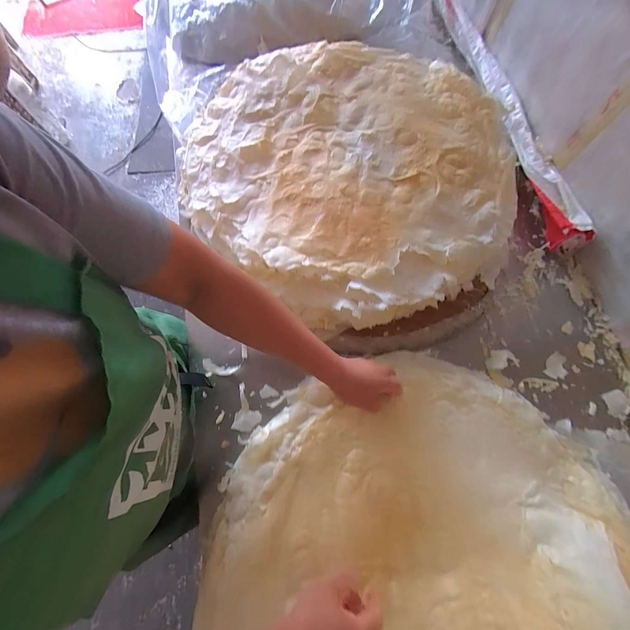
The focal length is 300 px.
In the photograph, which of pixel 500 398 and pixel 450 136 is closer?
pixel 500 398

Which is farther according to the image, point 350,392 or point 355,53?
point 355,53

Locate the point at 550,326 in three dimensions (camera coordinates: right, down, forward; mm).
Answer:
(457, 23, 577)

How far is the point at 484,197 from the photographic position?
551mm

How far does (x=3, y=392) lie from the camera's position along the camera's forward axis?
15.9cm

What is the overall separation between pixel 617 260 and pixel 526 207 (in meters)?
0.192

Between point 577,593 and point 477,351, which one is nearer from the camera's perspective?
point 577,593

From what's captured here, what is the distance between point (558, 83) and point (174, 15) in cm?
89.6

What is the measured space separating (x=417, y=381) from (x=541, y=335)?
0.276 metres

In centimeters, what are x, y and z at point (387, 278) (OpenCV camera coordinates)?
(12.6, -6.3, 51.2)

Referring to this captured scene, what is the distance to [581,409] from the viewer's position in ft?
1.740

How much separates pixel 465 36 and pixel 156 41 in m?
0.804

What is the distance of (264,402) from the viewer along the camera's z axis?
53.7 centimetres

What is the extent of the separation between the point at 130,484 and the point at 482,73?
1051 mm

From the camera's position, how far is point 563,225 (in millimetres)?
579

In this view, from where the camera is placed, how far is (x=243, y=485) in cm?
48.5

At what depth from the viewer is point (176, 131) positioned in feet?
2.319

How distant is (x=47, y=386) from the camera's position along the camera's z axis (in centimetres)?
17.7

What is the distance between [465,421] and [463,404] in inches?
1.07

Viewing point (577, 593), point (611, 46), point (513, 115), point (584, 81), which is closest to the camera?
point (577, 593)

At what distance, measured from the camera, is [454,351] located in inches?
22.30

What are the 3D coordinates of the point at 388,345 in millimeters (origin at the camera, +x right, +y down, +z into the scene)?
(137, 57, 557)

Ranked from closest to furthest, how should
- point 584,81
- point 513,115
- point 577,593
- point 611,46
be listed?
point 577,593 < point 611,46 < point 584,81 < point 513,115
